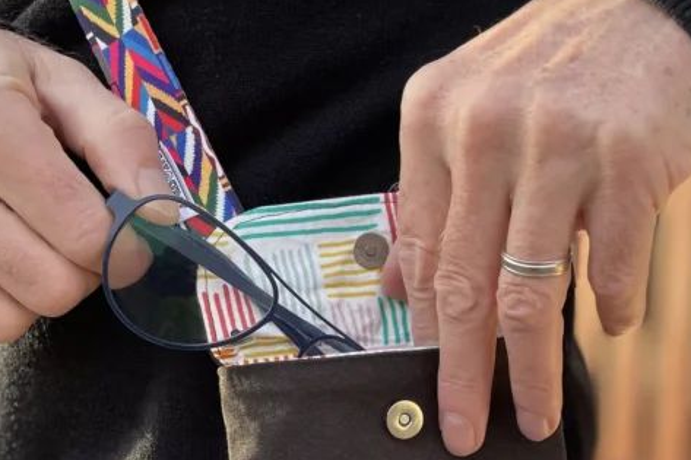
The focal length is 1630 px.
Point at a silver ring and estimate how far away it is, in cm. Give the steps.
Position in the image: (536, 266)
Endpoints: (503, 266), (570, 267)
Size in pixels = √((570 - 503)² + (267 - 266)²) = 67 px
Real size ≈ 2.2 cm
Distance from the camera = focal length × real size / size in pixels = 1630 × 2.2 / 67 = 53.5 cm
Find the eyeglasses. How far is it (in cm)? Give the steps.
Position in the image: (197, 281)
Endpoints: (110, 237), (361, 351)
Size in pixels = √((361 - 110)² + (351 - 237)²) = 276 px
Real size ≈ 9.8 cm
Distance from the camera = focal length × real size / size in pixels = 1630 × 9.8 / 276 = 57.9 cm
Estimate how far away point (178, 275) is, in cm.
58.2
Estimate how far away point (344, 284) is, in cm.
59.5
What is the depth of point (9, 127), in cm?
55.1
